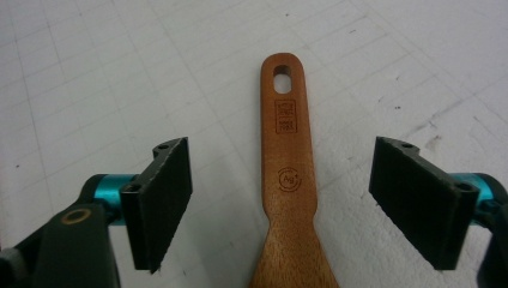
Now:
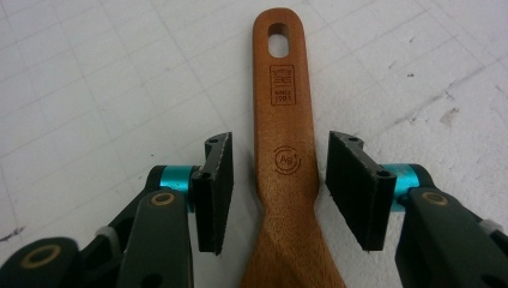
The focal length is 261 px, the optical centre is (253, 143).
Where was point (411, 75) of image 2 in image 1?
[398, 107]
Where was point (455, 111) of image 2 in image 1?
[438, 138]
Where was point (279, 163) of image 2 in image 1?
[283, 182]
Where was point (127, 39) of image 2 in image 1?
[156, 78]
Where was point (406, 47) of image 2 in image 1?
[393, 84]
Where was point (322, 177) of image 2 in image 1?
[321, 194]
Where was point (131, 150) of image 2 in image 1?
hidden
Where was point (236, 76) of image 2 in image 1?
[246, 109]
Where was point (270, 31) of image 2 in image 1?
[275, 72]
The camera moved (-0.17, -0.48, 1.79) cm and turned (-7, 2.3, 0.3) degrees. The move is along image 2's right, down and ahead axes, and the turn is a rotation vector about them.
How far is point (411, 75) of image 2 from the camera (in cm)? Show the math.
Match in image 1: (398, 107)
Lens distortion: small
With the camera's turn undone = (398, 107) rotated by (7, -2.3, -0.3) degrees = (388, 74)
Parallax in x = 388 - 411 = -23 px
Pixels from centre = 388 - 253 = 135 px
Depth = (focal length * move right - pixels from centre * move ahead) / parallax = (261 * (-0.17) - 135 * 1.79) / (-23) = (-44.37 - 241.65) / (-23) = -286.02 / (-23) = 12.4 cm
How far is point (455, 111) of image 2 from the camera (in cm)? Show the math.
Match in image 1: (438, 138)
Lens distortion: small
With the camera's turn undone = (438, 138) rotated by (7, -2.3, -0.3) degrees = (424, 106)
Parallax in x = 424 - 455 = -31 px
Pixels from centre = 424 - 253 = 171 px
Depth = (focal length * move right - pixels from centre * move ahead) / parallax = (261 * (-0.17) - 171 * 1.79) / (-31) = (-44.37 - 306.09) / (-31) = -350.46 / (-31) = 11.3 cm
